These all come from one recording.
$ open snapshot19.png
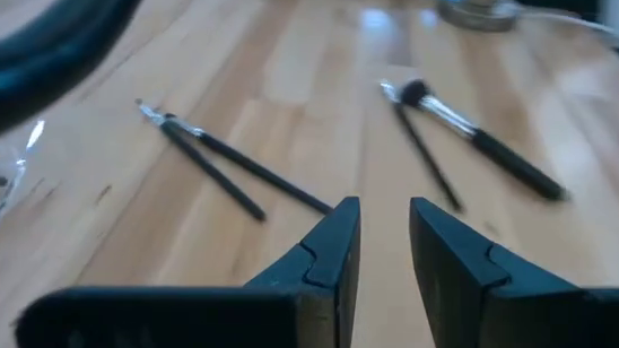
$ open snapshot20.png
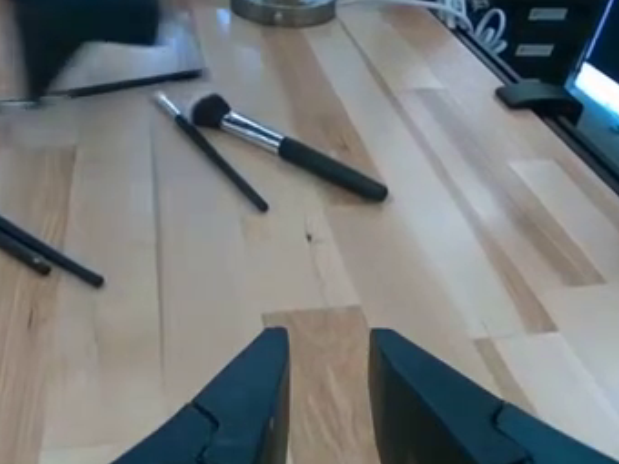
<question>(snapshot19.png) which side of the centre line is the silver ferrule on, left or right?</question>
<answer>Right</answer>
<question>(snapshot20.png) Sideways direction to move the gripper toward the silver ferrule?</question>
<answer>Left</answer>
